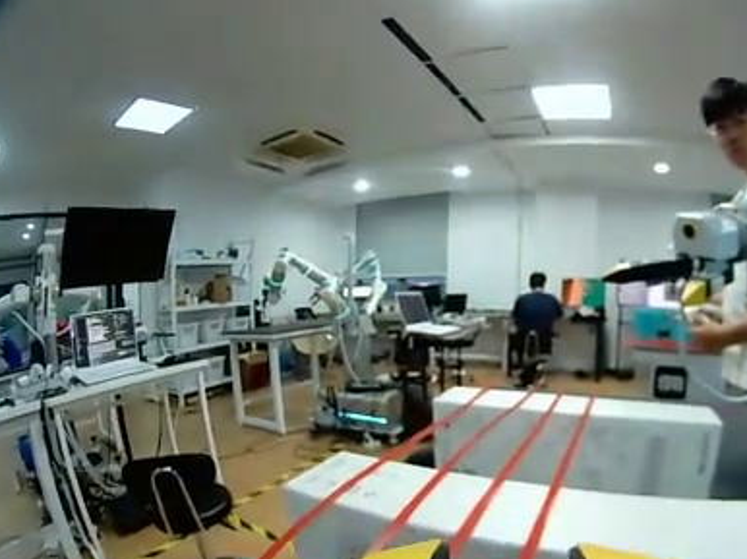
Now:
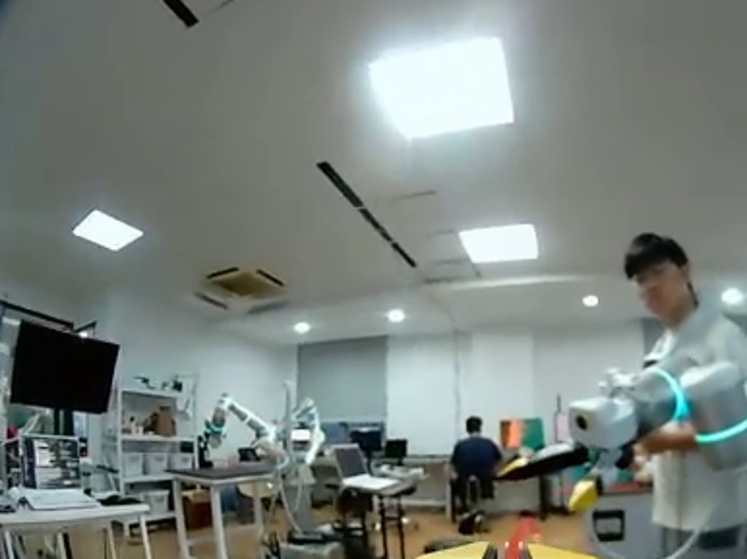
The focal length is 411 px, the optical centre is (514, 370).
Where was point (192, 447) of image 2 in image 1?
[248, 311]
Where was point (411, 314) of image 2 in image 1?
[475, 170]
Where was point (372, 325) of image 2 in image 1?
[435, 182]
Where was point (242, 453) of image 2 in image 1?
[299, 313]
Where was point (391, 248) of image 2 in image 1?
[459, 103]
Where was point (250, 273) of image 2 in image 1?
[308, 135]
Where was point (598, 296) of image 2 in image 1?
[669, 164]
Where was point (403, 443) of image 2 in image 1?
[463, 298]
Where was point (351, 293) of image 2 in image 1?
[414, 148]
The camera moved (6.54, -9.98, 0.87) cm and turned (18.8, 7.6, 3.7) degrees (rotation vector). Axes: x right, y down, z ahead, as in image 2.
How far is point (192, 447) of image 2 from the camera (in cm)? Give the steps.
In image 1: (248, 311)
Lens distortion: too large to triangulate
Estimated depth ≈ 369.0 cm
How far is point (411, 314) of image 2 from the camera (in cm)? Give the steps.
In image 1: (475, 170)
Lens distortion: too large to triangulate
Estimated depth ≈ 484.0 cm
